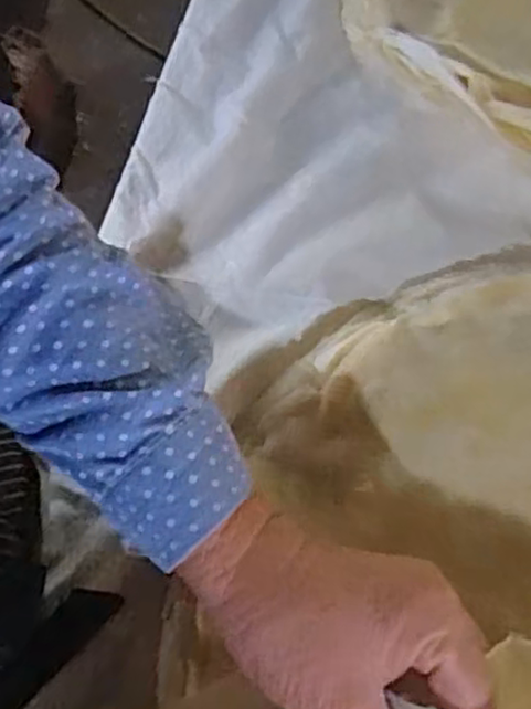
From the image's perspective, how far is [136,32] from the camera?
1.472 metres

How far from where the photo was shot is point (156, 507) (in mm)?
294

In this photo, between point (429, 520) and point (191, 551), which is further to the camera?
point (429, 520)

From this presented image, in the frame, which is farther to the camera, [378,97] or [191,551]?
[378,97]

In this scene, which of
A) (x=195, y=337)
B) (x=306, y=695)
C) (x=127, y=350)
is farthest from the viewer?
(x=195, y=337)

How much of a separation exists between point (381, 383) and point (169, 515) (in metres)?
0.156

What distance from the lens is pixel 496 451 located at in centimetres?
39.3

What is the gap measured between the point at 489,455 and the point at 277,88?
0.254m

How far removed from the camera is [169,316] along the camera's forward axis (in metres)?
0.359

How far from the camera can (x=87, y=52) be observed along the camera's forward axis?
1506mm

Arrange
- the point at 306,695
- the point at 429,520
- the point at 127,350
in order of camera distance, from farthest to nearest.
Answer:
1. the point at 429,520
2. the point at 127,350
3. the point at 306,695

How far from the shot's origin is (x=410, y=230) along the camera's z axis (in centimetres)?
43.8

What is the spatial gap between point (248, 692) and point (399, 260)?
229 mm

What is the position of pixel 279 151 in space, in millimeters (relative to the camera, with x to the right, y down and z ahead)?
(9, -122, 462)

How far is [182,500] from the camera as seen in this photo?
29.2 centimetres

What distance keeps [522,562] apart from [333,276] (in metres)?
0.177

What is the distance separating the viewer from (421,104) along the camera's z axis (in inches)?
17.99

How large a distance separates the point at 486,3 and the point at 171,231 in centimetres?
24.3

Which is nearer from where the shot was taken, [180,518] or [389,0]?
[180,518]

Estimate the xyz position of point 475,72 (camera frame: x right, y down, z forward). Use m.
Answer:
(0.119, -0.160, 0.420)

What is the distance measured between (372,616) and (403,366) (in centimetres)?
15.9

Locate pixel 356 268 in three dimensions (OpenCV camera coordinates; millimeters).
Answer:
(51, -48, 432)

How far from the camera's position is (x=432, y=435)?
0.399 meters
